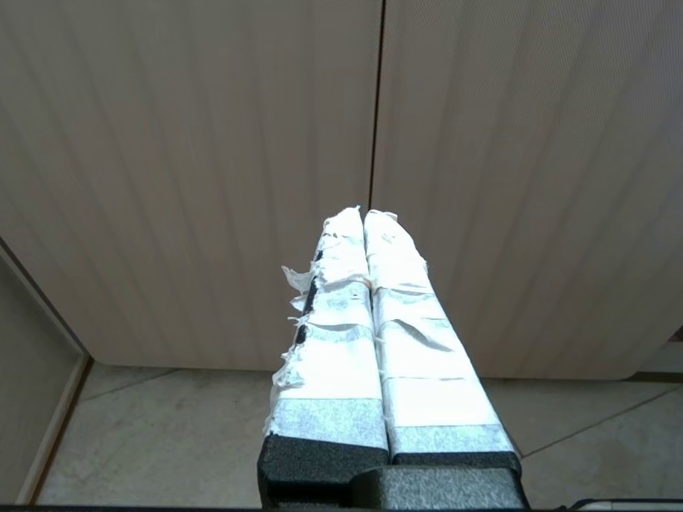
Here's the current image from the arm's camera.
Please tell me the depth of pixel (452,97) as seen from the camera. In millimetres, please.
386 millimetres
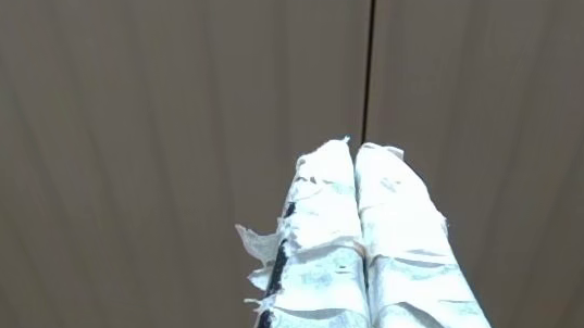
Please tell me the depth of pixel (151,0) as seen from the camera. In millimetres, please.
407 millimetres
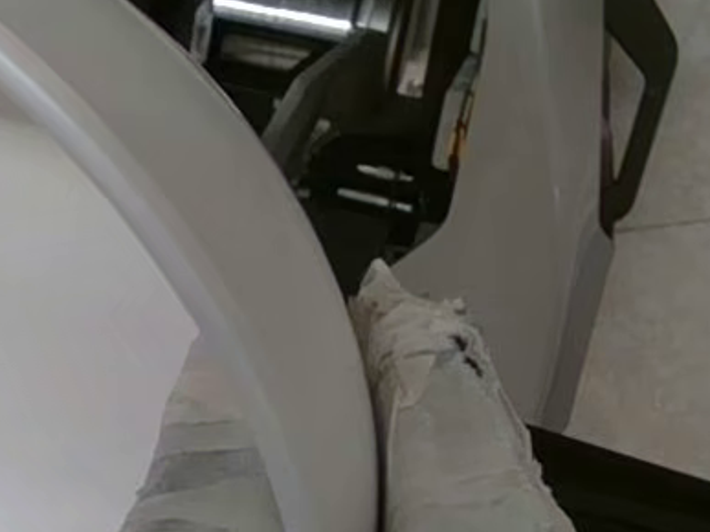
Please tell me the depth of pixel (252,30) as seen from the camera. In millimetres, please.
910 millimetres
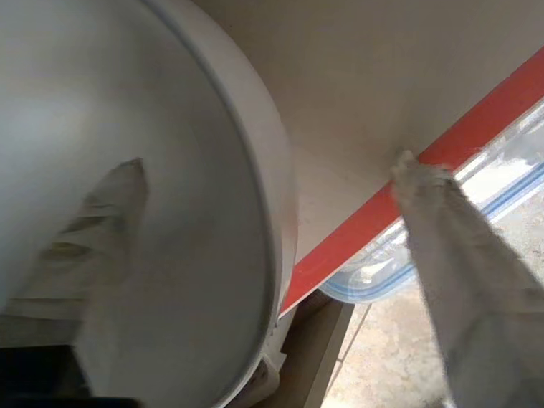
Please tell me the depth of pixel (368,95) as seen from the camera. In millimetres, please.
119 millimetres
